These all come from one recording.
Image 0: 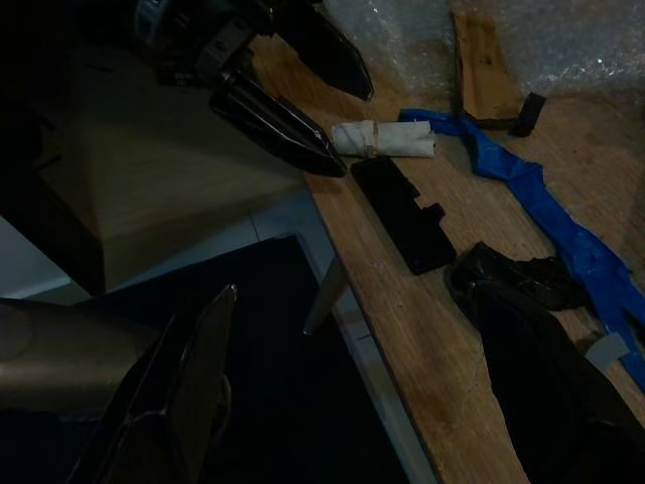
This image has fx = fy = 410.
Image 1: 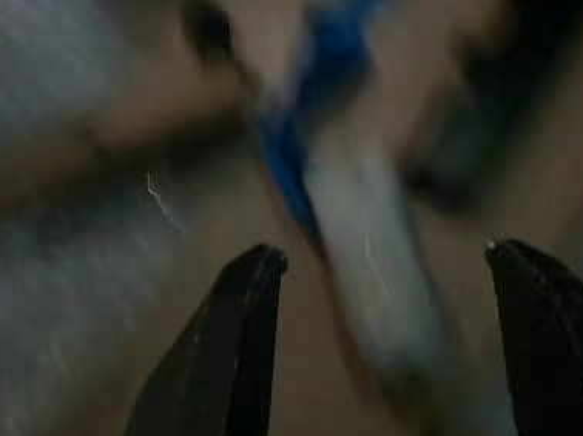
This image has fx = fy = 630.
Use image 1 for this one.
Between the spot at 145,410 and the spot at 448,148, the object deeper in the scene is the spot at 448,148.
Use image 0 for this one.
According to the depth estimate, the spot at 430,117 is 300 millimetres from the camera.
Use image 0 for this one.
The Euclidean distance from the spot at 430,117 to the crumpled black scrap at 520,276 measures 138 millimetres.
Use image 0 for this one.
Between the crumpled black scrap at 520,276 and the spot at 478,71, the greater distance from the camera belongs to the spot at 478,71.
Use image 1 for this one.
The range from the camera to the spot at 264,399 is 95 millimetres.
